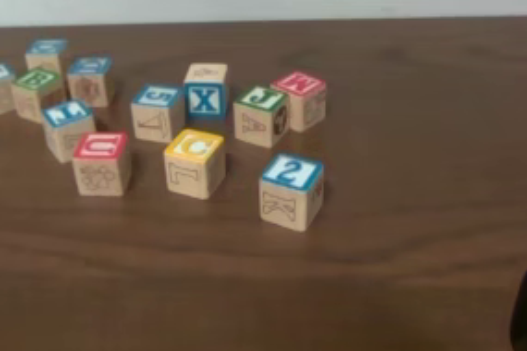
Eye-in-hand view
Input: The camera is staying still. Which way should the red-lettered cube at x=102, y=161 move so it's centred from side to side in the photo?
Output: right
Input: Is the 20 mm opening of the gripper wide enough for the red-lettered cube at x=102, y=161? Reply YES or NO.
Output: NO
